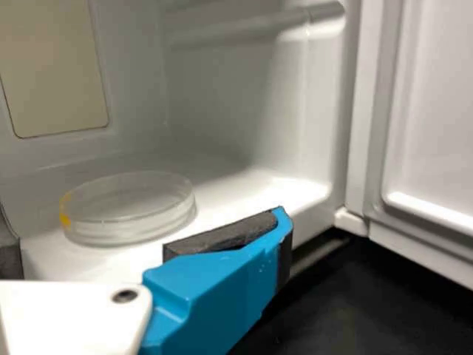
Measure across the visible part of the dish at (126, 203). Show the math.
Physical size: about 9.1 cm
Opposite edges: (60, 220), (194, 197)
Size in the image = sqrt((194 - 60)^2 + (220 - 197)^2) = 136 px
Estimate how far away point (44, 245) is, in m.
0.218
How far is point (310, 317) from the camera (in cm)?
23.7
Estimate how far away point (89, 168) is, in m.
0.383
